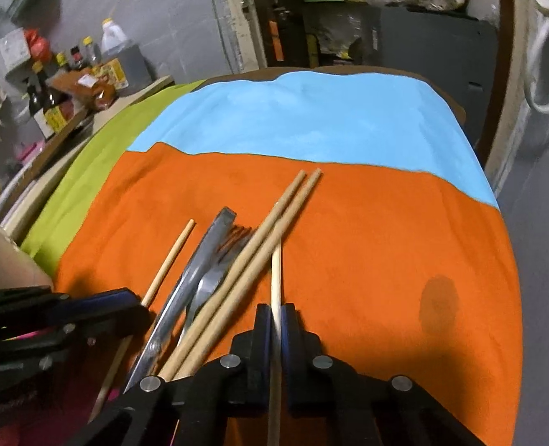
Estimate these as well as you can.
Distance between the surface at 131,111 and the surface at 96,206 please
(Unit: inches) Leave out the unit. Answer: 10.0
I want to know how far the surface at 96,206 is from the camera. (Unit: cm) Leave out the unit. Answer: 20.6
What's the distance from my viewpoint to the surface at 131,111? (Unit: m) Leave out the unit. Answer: 0.368
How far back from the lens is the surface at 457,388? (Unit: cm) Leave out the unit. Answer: 7.5
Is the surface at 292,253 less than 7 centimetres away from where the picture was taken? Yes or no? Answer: no
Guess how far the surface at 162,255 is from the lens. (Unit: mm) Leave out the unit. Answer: 157
